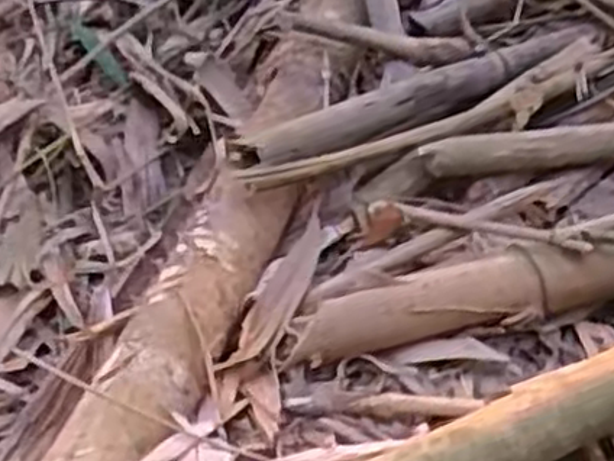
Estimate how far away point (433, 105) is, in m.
0.815
